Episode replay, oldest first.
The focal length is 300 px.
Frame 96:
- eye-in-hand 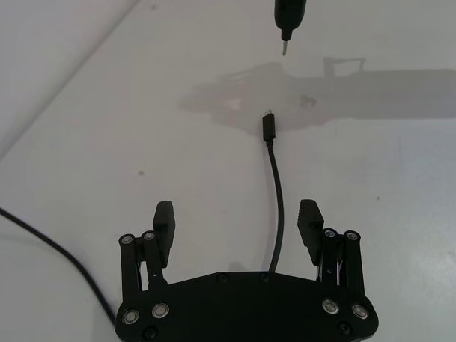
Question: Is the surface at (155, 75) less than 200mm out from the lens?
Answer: no

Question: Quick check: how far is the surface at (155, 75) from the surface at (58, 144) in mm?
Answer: 138mm

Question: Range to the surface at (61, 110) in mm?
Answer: 356mm

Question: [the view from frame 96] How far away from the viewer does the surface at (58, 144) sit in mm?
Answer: 329mm

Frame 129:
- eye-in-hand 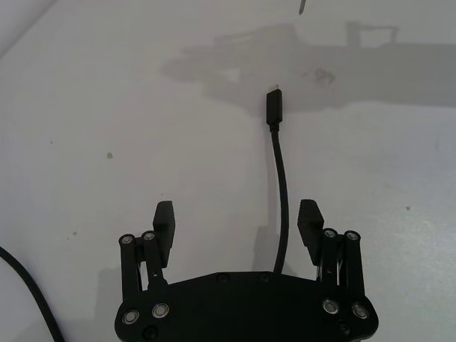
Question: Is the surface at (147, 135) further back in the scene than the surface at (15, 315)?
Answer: yes

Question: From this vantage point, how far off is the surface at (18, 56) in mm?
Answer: 290mm

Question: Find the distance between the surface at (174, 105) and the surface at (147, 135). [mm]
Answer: 34mm

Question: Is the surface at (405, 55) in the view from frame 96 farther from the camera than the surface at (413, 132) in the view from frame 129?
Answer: yes

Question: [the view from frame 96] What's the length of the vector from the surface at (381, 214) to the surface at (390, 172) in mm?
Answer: 42mm

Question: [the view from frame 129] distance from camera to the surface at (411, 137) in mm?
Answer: 215mm

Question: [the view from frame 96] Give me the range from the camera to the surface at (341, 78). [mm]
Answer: 317mm

